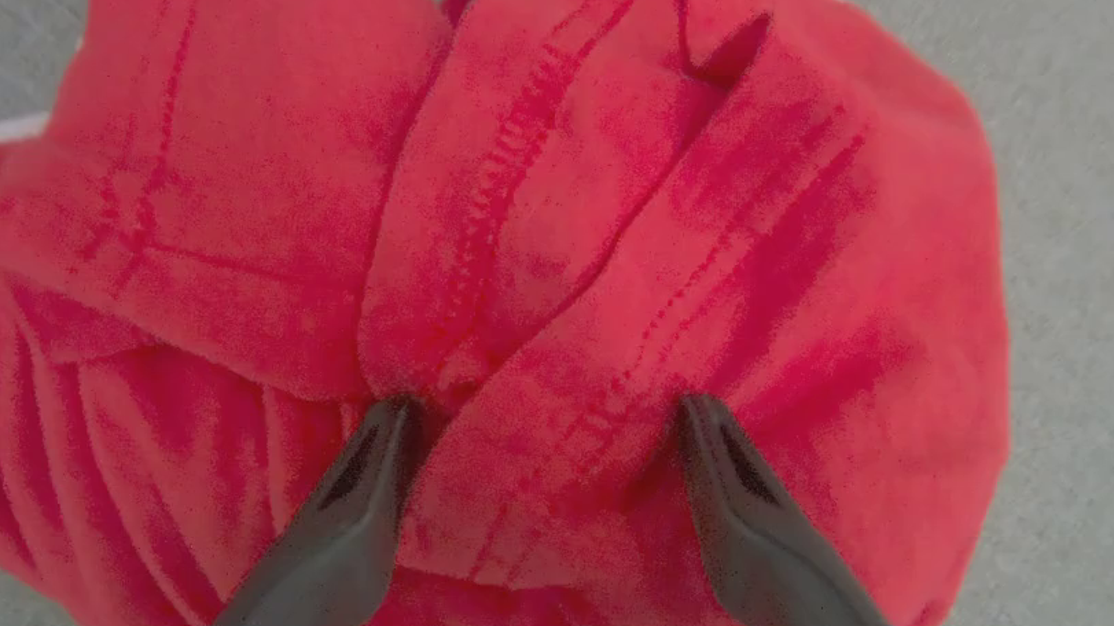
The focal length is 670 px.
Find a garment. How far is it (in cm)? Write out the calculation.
Pixel: (563, 196)
Edge pixels: (41, 130), (971, 545)
Size in the image = √((971 - 41)² + (545 - 130)²) = 1018 px
Actual size ≈ 17.9 cm
Depth = focal length · actual size / size in the image = 670 · 17.9 / 1018 = 11.8 cm
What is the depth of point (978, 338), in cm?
12.6
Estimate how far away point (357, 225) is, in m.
0.111
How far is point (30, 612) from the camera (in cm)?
13.8
